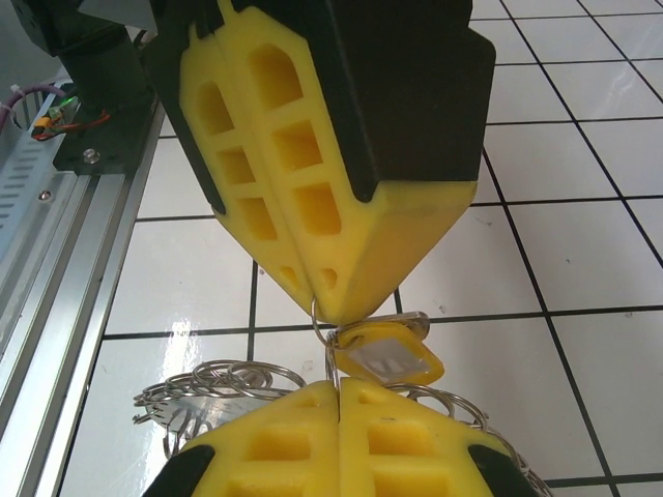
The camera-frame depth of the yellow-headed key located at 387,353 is 0.10 metres.
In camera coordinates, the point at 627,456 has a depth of 0.23 metres.
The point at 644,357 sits 0.26 metres from the camera.
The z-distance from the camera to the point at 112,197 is 0.34 metres.
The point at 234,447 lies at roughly 0.06 metres from the camera.
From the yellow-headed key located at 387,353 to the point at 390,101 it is 0.06 metres.
